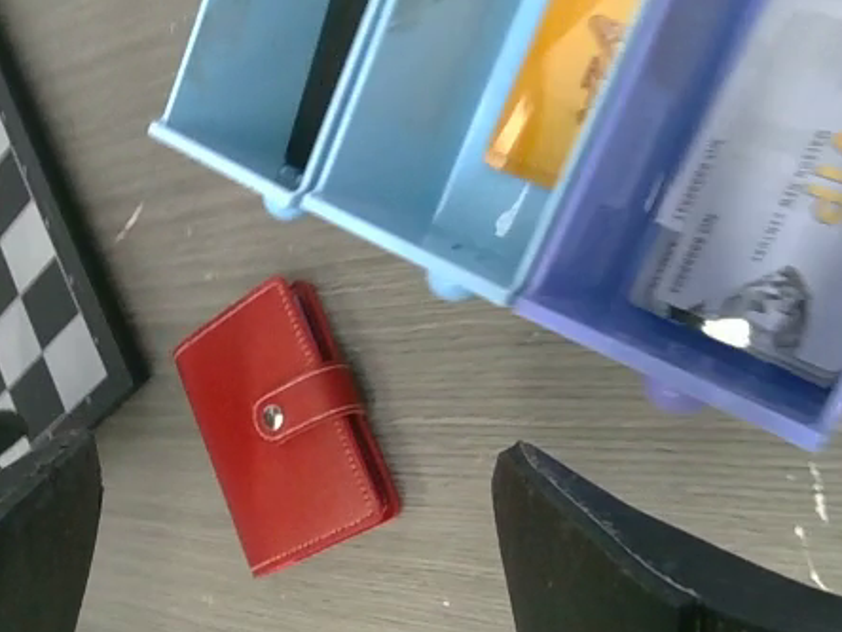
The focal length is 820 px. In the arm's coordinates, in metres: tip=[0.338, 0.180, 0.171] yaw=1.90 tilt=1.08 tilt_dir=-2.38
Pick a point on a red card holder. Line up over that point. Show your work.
Red card holder: at (270, 388)
Going straight down, the gripper lands at: (592, 433)
Offset right in the picture ~ -0.119 m
Offset up in the picture ~ 0.015 m
Picture right, in the arm's axes = (cos(yaw), sin(yaw)) = (cos(1.90), sin(1.90)) = (-0.323, 0.946)
Picture up, in the arm's axes = (-sin(yaw), cos(yaw)) = (-0.946, -0.323)
Move = offset right * picture right + offset up * picture up = -0.119 * (-0.323, 0.946) + 0.015 * (-0.946, -0.323) = (0.024, -0.117) m
Target = tip + move = (0.338, 0.180) + (0.024, -0.117) = (0.362, 0.063) m
Length of the move = sqrt(0.024**2 + (-0.117)**2) = 0.119 m
Lined up already (within 0.02 m)? 0.119 >= 0.02, so no
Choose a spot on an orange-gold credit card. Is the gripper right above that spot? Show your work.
Orange-gold credit card: at (588, 23)
Going straight down, the gripper lands at: (592, 433)
Offset right in the picture ~ 0.007 m
Offset up in the picture ~ 0.132 m
Picture right, in the arm's axes = (cos(yaw), sin(yaw)) = (cos(1.90), sin(1.90)) = (-0.323, 0.946)
Picture up, in the arm's axes = (-sin(yaw), cos(yaw)) = (-0.946, -0.323)
Move = offset right * picture right + offset up * picture up = 0.007 * (-0.323, 0.946) + 0.132 * (-0.946, -0.323) = (-0.127, -0.036) m
Target = tip + move = (0.338, 0.180) + (-0.127, -0.036) = (0.211, 0.144) m
Length of the move = sqrt((-0.127)**2 + (-0.036)**2) = 0.132 m
Lined up (within 0.02 m)? 0.132 >= 0.02, so no
